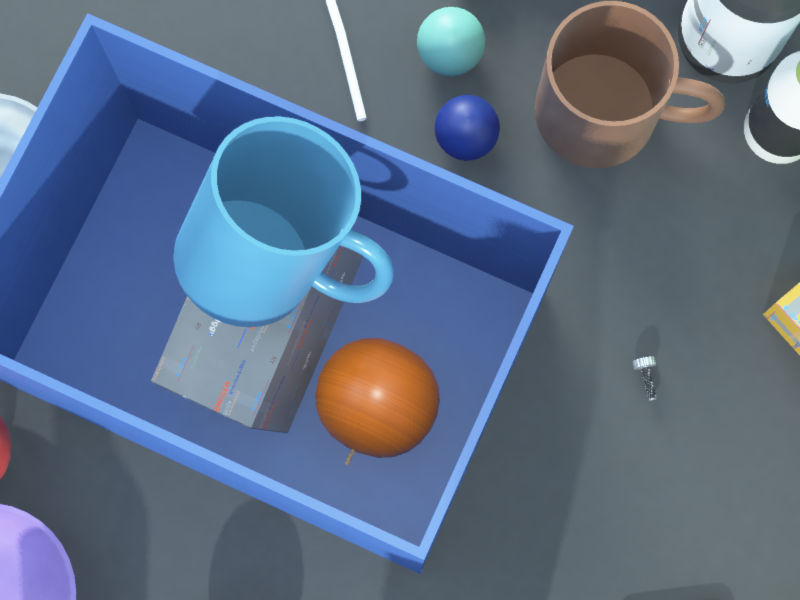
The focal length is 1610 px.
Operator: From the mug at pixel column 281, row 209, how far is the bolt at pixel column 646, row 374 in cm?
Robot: 26.3
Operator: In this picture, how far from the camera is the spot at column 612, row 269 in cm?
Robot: 105.9
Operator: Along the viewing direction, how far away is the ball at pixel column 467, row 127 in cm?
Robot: 103.6
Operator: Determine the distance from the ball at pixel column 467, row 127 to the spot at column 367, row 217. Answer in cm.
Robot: 8.8
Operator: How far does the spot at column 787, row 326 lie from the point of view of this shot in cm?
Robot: 102.8
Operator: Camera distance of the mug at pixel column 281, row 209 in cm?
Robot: 95.4
